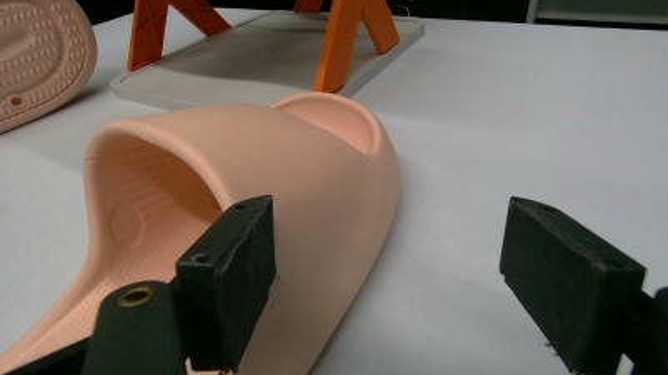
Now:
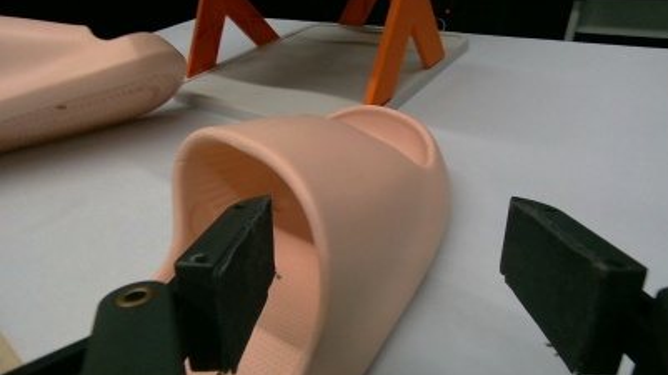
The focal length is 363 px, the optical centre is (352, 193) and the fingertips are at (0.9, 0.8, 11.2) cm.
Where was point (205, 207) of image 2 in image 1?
[129, 207]
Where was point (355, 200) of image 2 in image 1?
[284, 193]
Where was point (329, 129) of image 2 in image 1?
[262, 118]
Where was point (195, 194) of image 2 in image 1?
[114, 194]
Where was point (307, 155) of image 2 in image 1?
[228, 147]
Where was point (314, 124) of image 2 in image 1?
[246, 113]
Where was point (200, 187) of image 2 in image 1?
[120, 187]
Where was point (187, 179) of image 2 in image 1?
[101, 178]
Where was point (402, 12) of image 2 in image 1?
out of view
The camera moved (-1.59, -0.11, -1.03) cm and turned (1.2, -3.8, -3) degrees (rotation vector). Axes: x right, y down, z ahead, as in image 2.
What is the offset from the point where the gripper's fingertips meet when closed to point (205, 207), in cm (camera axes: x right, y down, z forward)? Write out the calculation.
Match in image 1: (129, 207)
Lens distortion: small
With the camera's turn undone = (129, 207) rotated by (-1.2, 3.8, 3) degrees = (160, 203)
Parallax in x = 160 - 205 = -45 px
Pixels from centre = 160 - 352 = -192 px
Depth = (focal length * move right - pixels from centre * move ahead) / parallax = (363 * (-1.59) - (-192) * (-1.03)) / (-45) = (-577.17 - 197.76) / (-45) = -774.93 / (-45) = 17.2 cm
Right of the camera = (x - centre x) * depth / focal length = (205 - 352) * 17.2 / 363 = -7.0 cm
Down from the camera = (y - centre y) * depth / focal length = (207 - 193) * 17.2 / 363 = 0.7 cm
Offset = (right, down, depth) - fingertips = (-7.0, 0.7, 17.2) - (0.9, 0.8, 11.2) = (-7.9, -0.1, 6.0) cm
If I closed now, would that point be between the fingertips? no
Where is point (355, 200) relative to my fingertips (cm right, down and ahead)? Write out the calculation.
Match in image 1: (284, 193)
Lens distortion: small
With the camera's turn undone = (284, 193) rotated by (-1.2, 3.8, 3) degrees = (309, 198)
Parallax in x = 309 - 355 = -46 px
Pixels from centre = 309 - 352 = -43 px
Depth = (focal length * move right - pixels from centre * move ahead) / parallax = (363 * (-1.59) - (-43) * (-1.03)) / (-46) = (-577.17 - 44.29) / (-46) = -621.46 / (-46) = 13.5 cm
Right of the camera = (x - centre x) * depth / focal length = (355 - 352) * 13.5 / 363 = 0.1 cm
Down from the camera = (y - centre y) * depth / focal length = (200 - 193) * 13.5 / 363 = 0.3 cm
Offset = (right, down, depth) - fingertips = (0.1, 0.3, 13.5) - (0.9, 0.8, 11.2) = (-0.8, -0.5, 2.3) cm
If I closed now, would that point be between the fingertips? no
